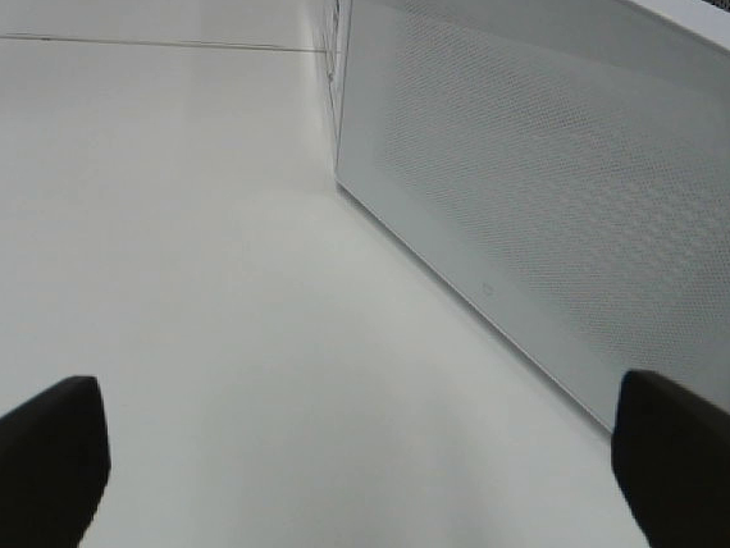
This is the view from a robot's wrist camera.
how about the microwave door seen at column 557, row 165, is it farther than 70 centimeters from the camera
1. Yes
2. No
2

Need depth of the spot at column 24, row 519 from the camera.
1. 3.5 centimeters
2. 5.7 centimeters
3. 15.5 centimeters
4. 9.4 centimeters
4

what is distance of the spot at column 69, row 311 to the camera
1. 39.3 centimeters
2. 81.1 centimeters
1

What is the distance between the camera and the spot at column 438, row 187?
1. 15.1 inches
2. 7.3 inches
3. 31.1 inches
1

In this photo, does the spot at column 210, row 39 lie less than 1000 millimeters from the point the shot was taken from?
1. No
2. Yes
2

